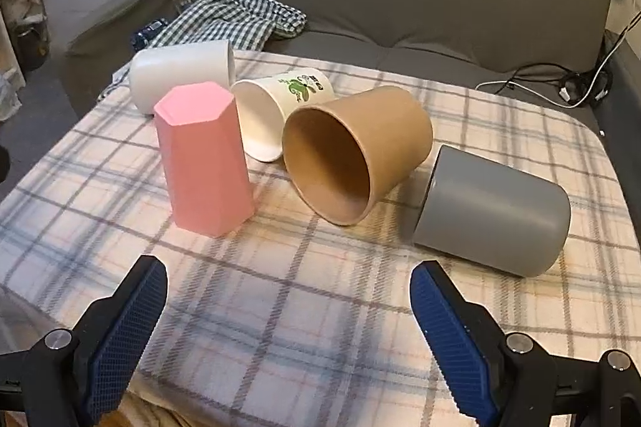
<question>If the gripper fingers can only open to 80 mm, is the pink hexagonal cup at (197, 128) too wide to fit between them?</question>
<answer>No</answer>
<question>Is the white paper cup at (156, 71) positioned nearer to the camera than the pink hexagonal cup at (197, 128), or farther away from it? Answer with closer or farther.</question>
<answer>Farther</answer>
